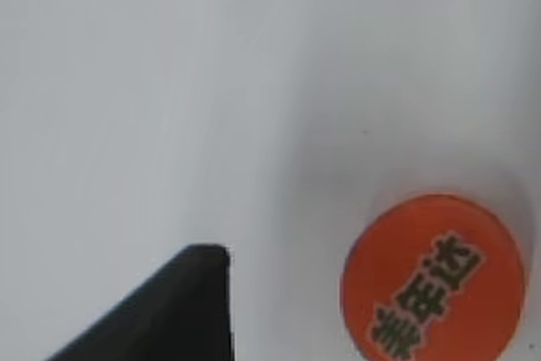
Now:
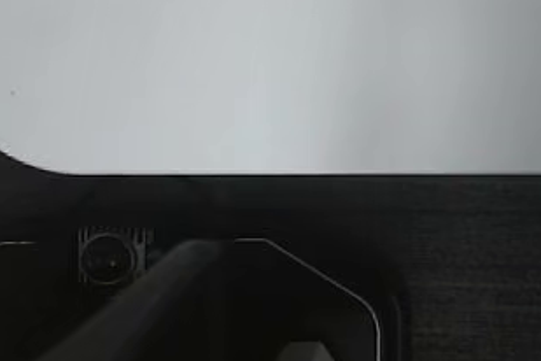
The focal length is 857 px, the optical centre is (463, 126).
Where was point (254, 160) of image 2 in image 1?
out of view
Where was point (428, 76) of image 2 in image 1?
out of view
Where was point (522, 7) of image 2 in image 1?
out of view
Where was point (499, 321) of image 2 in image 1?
out of view
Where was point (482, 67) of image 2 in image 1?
out of view
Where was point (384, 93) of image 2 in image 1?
out of view
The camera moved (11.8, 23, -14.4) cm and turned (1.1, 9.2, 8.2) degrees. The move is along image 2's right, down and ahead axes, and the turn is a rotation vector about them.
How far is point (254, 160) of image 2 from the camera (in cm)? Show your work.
Same point in image 1: out of view, so can't triangulate
Depth ≈ 29.6 cm
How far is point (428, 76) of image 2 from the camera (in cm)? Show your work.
Same point in image 1: out of view, so can't triangulate
Depth ≈ 29.6 cm
